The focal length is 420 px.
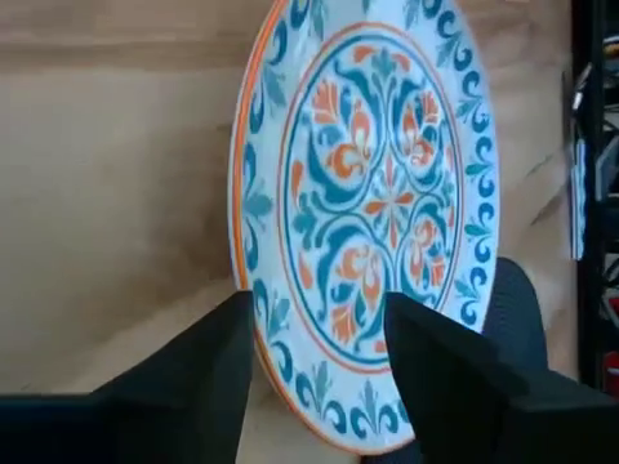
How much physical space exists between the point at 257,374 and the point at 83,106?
0.320ft

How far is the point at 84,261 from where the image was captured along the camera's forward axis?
9.7 centimetres

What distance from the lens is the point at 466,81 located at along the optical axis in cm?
22.1

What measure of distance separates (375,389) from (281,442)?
0.146ft

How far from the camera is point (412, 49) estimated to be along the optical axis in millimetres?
195

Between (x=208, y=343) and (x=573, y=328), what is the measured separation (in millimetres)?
628

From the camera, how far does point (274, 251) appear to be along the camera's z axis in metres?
0.136

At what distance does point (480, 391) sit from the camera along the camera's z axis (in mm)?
65

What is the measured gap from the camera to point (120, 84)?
10.2 cm

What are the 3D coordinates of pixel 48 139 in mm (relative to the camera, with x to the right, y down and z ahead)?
(-59, -21, 90)

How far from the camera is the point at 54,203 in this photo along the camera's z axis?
0.091 metres

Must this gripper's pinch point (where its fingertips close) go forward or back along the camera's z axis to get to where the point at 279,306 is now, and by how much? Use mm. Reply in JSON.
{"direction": "forward", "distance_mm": 27}

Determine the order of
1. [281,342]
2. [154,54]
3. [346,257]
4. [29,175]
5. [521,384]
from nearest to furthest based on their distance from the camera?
1. [521,384]
2. [29,175]
3. [154,54]
4. [281,342]
5. [346,257]

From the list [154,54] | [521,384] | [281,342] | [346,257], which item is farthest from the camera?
[346,257]

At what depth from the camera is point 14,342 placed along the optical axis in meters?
0.086

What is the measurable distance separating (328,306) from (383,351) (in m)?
0.042

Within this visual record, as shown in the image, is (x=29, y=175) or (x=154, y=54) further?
(x=154, y=54)

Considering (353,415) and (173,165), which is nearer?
(173,165)

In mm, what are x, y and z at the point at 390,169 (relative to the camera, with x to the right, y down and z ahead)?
(36, -28, 191)

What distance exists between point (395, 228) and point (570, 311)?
1.551ft

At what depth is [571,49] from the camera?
19.35 inches

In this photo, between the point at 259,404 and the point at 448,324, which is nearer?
the point at 448,324

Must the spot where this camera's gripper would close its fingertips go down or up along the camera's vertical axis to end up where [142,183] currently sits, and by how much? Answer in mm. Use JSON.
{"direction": "up", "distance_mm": 33}

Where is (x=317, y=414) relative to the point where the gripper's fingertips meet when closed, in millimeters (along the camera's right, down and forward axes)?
(0, 42, 31)

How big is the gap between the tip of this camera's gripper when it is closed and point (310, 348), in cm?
4.5

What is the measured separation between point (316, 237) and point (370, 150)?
0.050 m

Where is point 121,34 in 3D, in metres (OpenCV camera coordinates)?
(-0.047, -0.050, 0.101)
